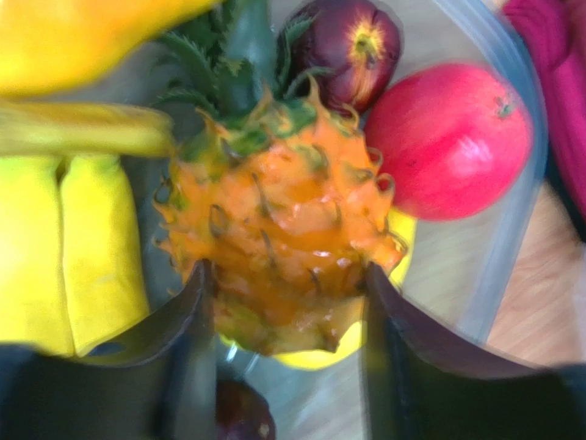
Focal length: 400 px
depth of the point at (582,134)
281 millimetres
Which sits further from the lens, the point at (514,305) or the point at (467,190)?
The point at (514,305)
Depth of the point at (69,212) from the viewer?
169 millimetres
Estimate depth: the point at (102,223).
174 millimetres
